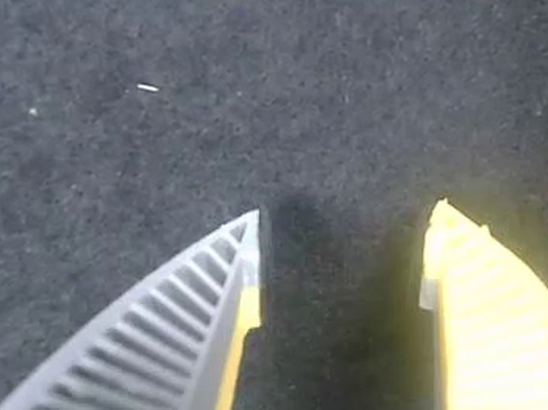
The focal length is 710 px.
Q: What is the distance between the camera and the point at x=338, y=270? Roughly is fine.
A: approximately 13 cm
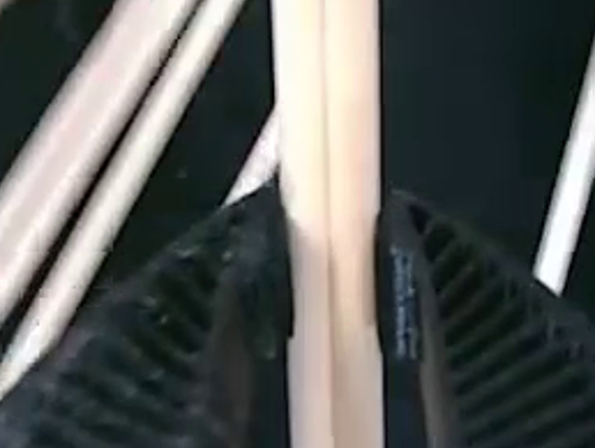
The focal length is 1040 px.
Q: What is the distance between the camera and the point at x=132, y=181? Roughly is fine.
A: approximately 21 cm
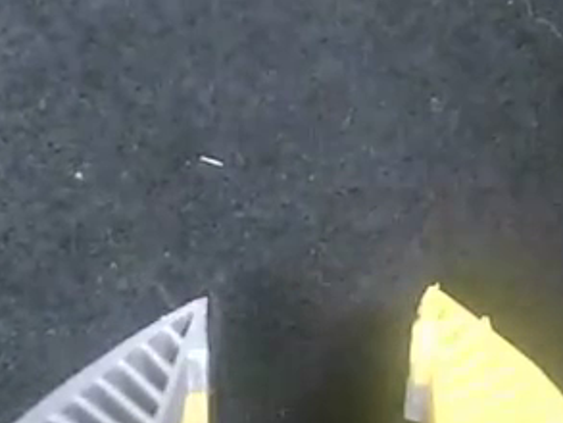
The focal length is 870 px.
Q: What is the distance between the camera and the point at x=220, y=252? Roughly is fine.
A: approximately 13 cm
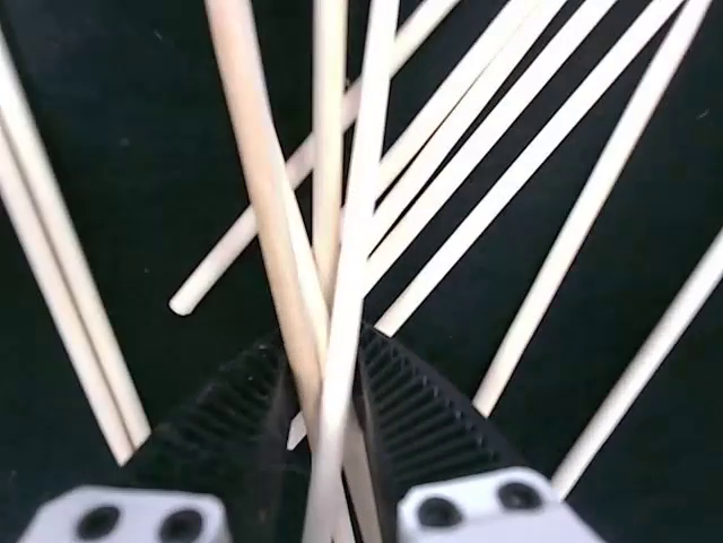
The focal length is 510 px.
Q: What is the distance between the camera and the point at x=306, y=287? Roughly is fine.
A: approximately 12 cm
